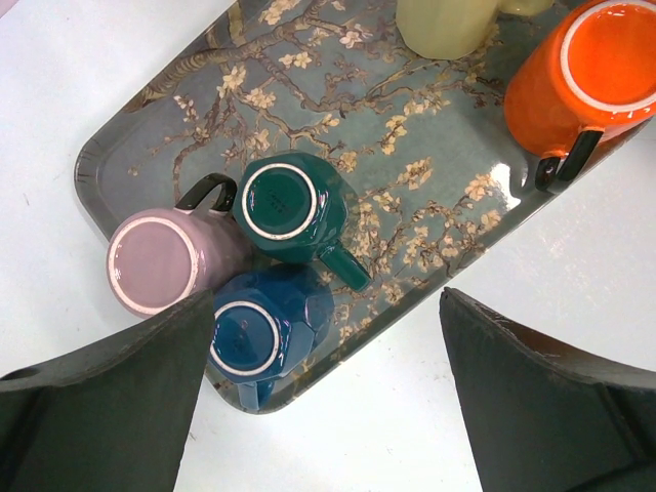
### Which horizontal direction does the orange mug located at (584, 87) take toward the teal mug located at (294, 204) in this image, right or left?
left

### right or left: where does the tray located at (320, 77) have to go to get to the orange mug located at (584, 87)?
right

### From the pink mug located at (167, 253), which vertical direction in the image leads to the tray located at (320, 77)? Say up or down.
up

### From the blue mug located at (274, 312), in which camera directions and by how much does the tray located at (320, 77) lie? Left/right, up/down, forward/back please.
2.5 centimeters to the right, 19.2 centimeters up, 10.9 centimeters forward

### The tray located at (320, 77) stays put while the teal mug located at (294, 204) is moved to it. Is that move closer to the camera or farther from the camera?
farther

### Using the pink mug located at (167, 253) as the anchor, say whether the blue mug located at (274, 312) is right or left of it in the image.
right

### The teal mug located at (294, 204) remains still. In the picture, must the blue mug located at (274, 312) travel down or up to get to it?
up

### relative to the pink mug located at (167, 253), is the orange mug located at (584, 87) down or up in the photo
up

